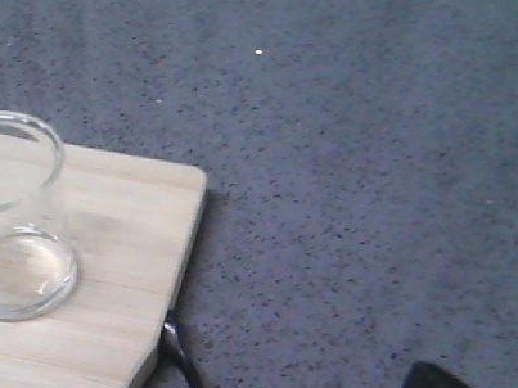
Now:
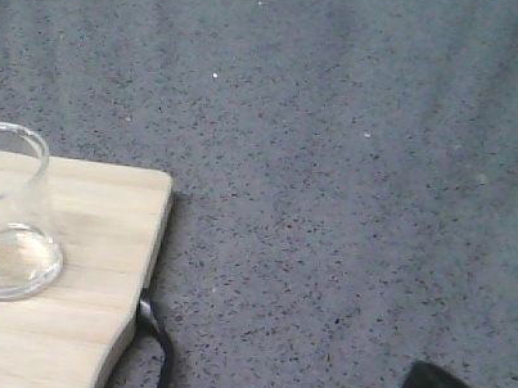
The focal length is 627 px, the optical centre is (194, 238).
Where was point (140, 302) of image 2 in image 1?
[165, 327]
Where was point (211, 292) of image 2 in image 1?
[246, 313]
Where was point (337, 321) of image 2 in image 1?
[393, 356]
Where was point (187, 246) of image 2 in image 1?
[220, 255]
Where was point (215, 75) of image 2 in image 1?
[259, 51]
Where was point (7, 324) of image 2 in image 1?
[9, 349]
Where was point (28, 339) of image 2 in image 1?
[33, 370]
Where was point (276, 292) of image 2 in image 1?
[323, 317]
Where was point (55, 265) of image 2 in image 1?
[68, 278]
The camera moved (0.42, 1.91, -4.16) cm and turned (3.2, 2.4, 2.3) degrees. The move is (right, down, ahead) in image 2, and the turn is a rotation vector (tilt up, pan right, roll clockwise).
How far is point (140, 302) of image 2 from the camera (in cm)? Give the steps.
In image 1: (165, 327)
Lens distortion: small
Corrected for the turn = (165, 327) rotated by (-3.2, -2.4, -2.3) degrees = (143, 365)
Disparity in y = 365 - 302 = 63 px
Pixels from centre = 365 - 238 = 127 px
Depth = (focal length * move down - pixels from centre * move ahead) / disparity = (627 * 1.91 - 127 * (-4.16)) / 63 = (1197.57 - (-528.32)) / 63 = 1725.89 / 63 = 27.4 cm
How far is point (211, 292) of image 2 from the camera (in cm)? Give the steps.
In image 1: (246, 313)
Lens distortion: small
Corrected for the turn = (246, 313) rotated by (-3.2, -2.4, -2.3) degrees = (224, 347)
Disparity in y = 347 - 292 = 55 px
Pixels from centre = 347 - 238 = 109 px
Depth = (focal length * move down - pixels from centre * move ahead) / disparity = (627 * 1.91 - 109 * (-4.16)) / 55 = (1197.57 - (-453.44)) / 55 = 1651.01 / 55 = 30.0 cm
